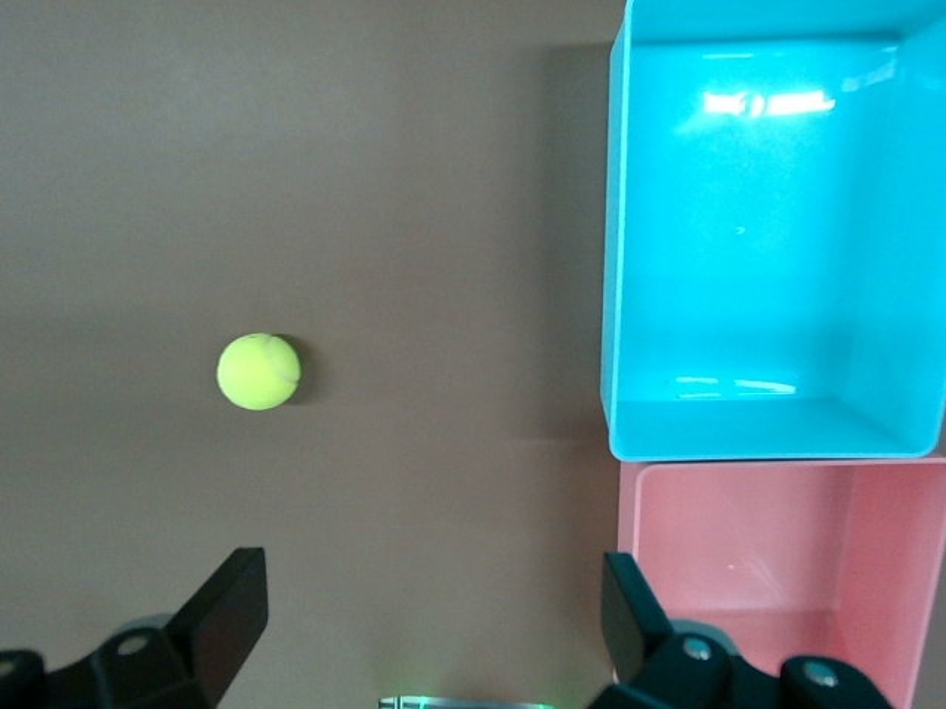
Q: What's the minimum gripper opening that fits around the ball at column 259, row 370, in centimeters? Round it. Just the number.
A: 7
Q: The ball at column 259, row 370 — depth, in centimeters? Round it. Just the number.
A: 48
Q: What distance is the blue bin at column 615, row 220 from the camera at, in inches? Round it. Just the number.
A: 16
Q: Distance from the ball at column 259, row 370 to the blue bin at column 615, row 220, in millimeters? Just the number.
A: 311
